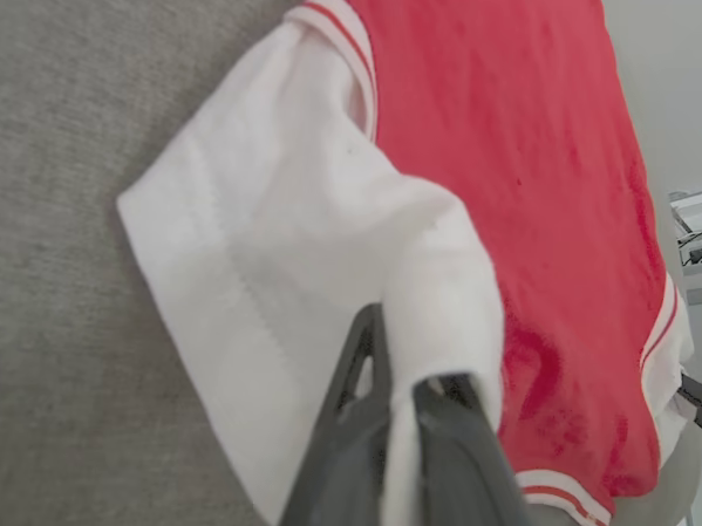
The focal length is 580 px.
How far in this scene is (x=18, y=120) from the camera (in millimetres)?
109

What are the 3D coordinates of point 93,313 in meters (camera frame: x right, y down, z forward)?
(-0.050, 0.010, 0.118)

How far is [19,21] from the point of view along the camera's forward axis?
111 mm

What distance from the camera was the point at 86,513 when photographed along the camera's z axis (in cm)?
11.7

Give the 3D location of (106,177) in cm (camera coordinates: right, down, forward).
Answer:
(-5.0, -1.7, 12.1)

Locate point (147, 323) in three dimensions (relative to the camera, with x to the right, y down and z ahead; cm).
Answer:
(-4.2, 1.3, 12.6)

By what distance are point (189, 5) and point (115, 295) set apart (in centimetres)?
7.1

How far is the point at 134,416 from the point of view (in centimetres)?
12.3

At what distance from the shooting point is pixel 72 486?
0.12 m

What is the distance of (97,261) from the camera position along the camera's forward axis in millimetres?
119

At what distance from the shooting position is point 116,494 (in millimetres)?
121

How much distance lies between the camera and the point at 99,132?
4.72 inches

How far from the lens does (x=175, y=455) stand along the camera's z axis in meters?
0.13
